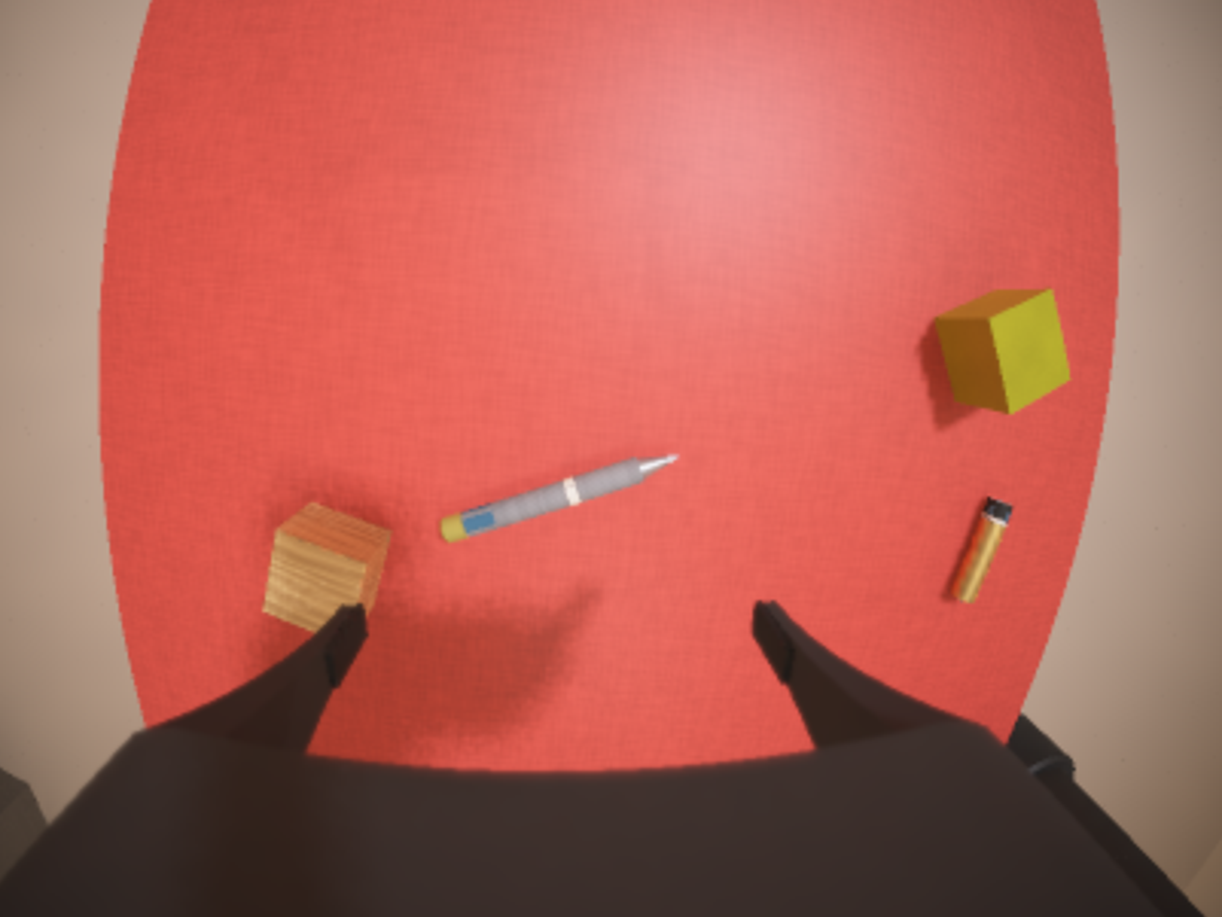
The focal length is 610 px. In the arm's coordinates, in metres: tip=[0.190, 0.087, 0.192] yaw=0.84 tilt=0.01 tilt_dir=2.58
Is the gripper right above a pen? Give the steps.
Pen: pixel (550, 498)
Going straight down, the gripper lands at: (558, 501)
Offset right in the image ≈ -0.003 m
Offset up in the image ≈ 0.001 m
Image right, in the arm's axes = (cos(yaw), sin(yaw)) = (cos(0.84), sin(0.84)) = (0.667, 0.745)
Image up, in the arm's axes = (-sin(yaw), cos(yaw)) = (-0.745, 0.667)
Move = offset right · image right + offset up · image up = -0.003 · (0.667, 0.745) + 0.001 · (-0.745, 0.667) = (-0.003, -0.002) m
Target = tip + move = (0.190, 0.087) + (-0.003, -0.002) = (0.187, 0.085) m
Length of the move = √((-0.003)² + (-0.002)²) = 0.004 m
Lined up (within 0.02 m)? 0.004 < 0.02, so yes
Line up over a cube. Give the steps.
Cube: pixel (1004, 348)
Going straight down, the gripper lands at: (558, 501)
Offset right in the image ≈ 0.171 m
Offset up in the image ≈ 0.061 m
Image right, in the arm's axes = (cos(yaw), sin(yaw)) = (cos(0.84), sin(0.84)) = (0.667, 0.745)
Image up, in the arm's axes = (-sin(yaw), cos(yaw)) = (-0.745, 0.667)
Move = offset right · image right + offset up · image up = 0.171 · (0.667, 0.745) + 0.061 · (-0.745, 0.667) = (0.069, 0.168) m
Target = tip + move = (0.190, 0.087) + (0.069, 0.168) = (0.259, 0.255) m
Length of the move = √(0.069² + 0.168²) = 0.182 m
Already lined up (within 0.02 m)? 0.182 ≥ 0.02, so no
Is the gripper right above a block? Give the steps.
Block: pixel (324, 565)
Going straight down, the gripper lands at: (558, 501)
Offset right in the image ≈ -0.085 m
Offset up in the image ≈ -0.017 m
Image right, in the arm's axes = (cos(yaw), sin(yaw)) = (cos(0.84), sin(0.84)) = (0.667, 0.745)
Image up, in the arm's axes = (-sin(yaw), cos(yaw)) = (-0.745, 0.667)
Move = offset right · image right + offset up · image up = -0.085 · (0.667, 0.745) + (-0.017) · (-0.745, 0.667) = (-0.044, -0.075) m
Target = tip + move = (0.190, 0.087) + (-0.044, -0.075) = (0.146, 0.012) m
Length of the move = √((-0.044)² + (-0.075)²) = 0.087 m
Lined up (within 0.02 m)? 0.087 ≥ 0.02, so no
